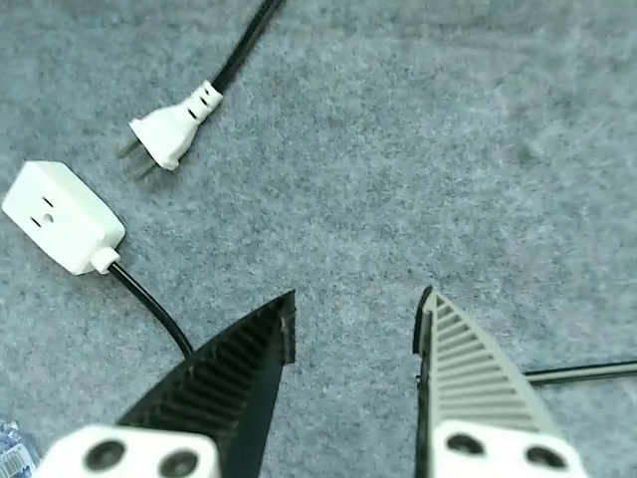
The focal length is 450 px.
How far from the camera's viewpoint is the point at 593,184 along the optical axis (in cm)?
15.8

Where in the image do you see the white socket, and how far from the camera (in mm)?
(60, 215), 189 mm

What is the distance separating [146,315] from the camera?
206 mm

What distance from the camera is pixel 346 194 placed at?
176mm

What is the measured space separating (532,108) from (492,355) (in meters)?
0.098

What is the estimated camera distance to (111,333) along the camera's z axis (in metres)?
0.211

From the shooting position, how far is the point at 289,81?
0.575 feet

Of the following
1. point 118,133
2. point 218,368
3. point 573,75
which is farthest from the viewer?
point 118,133

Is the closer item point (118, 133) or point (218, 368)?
point (218, 368)

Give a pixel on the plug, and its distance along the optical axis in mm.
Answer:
(166, 134), 178 mm

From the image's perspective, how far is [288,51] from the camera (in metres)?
0.174

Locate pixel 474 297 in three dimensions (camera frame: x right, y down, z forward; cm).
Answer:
(6.2, 2.4, 17.2)

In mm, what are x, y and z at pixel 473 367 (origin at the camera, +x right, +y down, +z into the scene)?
(35, 29, 98)

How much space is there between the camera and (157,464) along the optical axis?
71 millimetres

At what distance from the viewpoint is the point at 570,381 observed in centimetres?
16.9

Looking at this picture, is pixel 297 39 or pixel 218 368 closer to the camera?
pixel 218 368

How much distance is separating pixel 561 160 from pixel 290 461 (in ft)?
0.530

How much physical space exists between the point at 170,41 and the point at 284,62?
4.9 centimetres

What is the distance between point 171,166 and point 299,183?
0.171 ft
